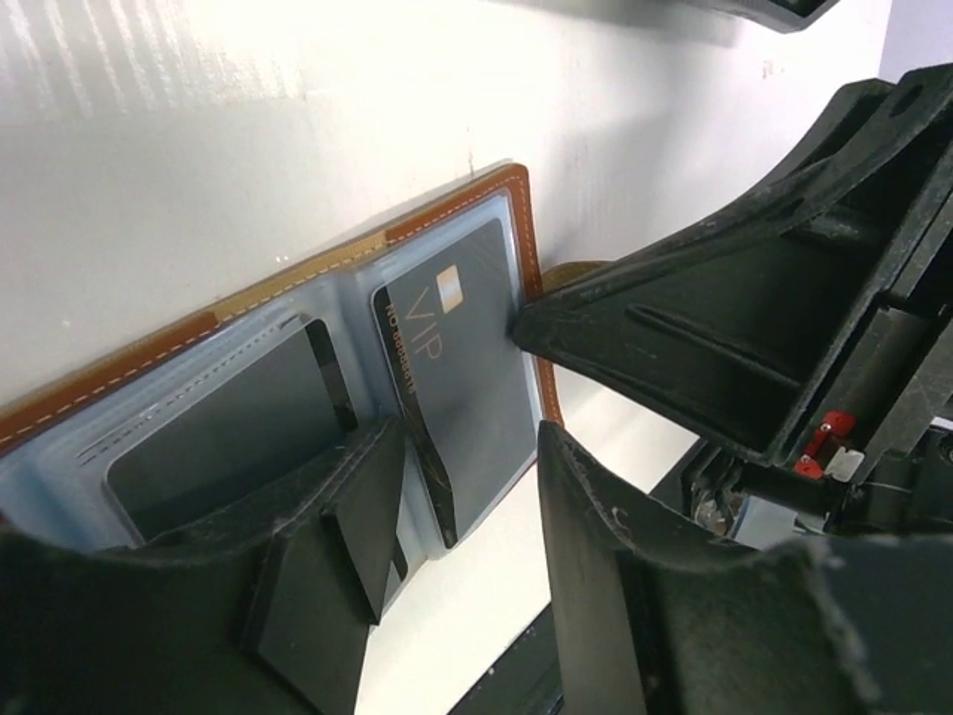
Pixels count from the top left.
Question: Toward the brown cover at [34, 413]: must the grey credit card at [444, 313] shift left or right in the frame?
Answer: left

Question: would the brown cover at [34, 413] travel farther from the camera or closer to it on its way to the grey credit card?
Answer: farther

